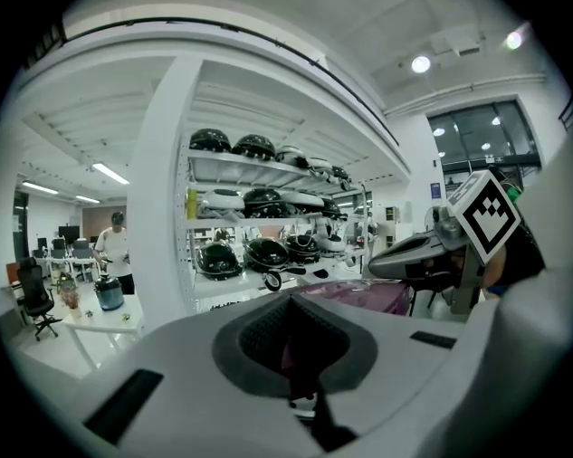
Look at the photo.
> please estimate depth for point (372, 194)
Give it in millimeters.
around 4329mm
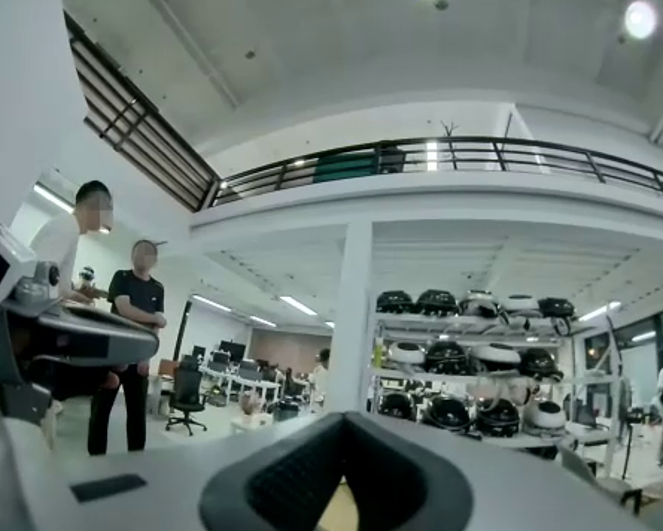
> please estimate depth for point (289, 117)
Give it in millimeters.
around 3642mm
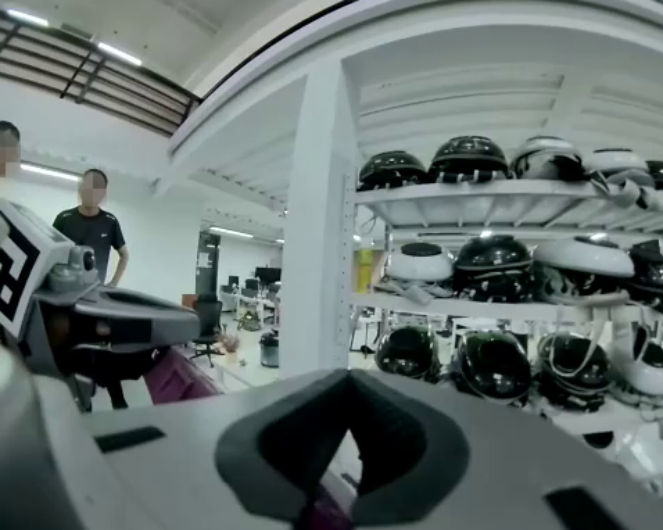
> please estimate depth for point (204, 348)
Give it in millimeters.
around 3233mm
